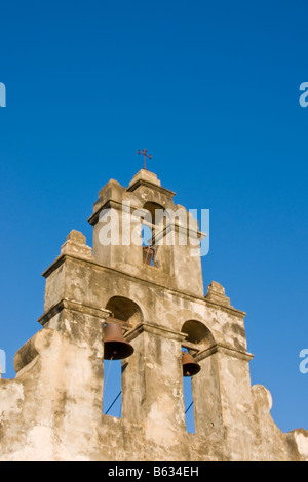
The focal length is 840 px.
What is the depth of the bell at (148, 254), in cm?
1475.8
